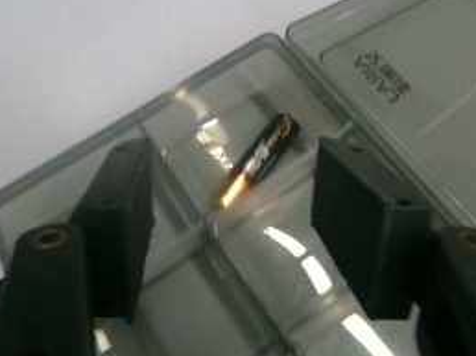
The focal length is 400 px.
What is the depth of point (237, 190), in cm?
17.4
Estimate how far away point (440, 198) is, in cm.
17.0
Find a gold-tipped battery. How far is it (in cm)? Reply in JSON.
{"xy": [261, 157], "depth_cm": 17.5}
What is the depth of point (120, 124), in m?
0.152
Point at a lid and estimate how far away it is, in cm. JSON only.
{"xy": [445, 56], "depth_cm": 19.4}
